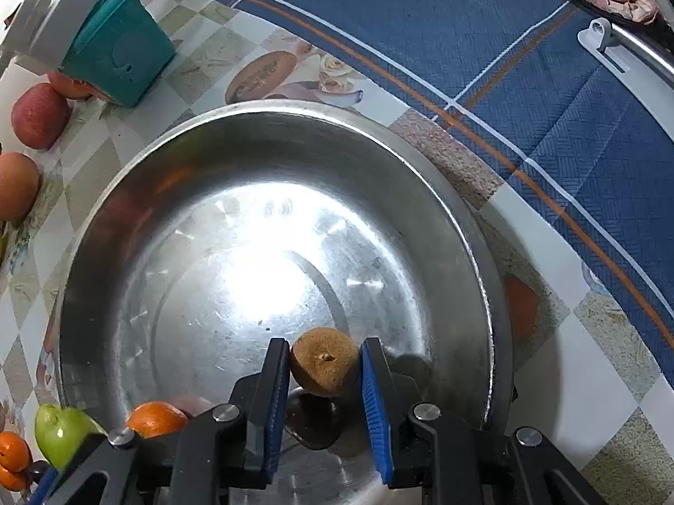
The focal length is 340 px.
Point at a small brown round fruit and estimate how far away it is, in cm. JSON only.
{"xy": [323, 354], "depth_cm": 11.2}
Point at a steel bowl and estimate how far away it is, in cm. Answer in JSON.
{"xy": [264, 220], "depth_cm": 16.9}
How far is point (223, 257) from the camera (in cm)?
17.3
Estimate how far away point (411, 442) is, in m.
0.071
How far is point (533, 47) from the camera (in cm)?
14.7
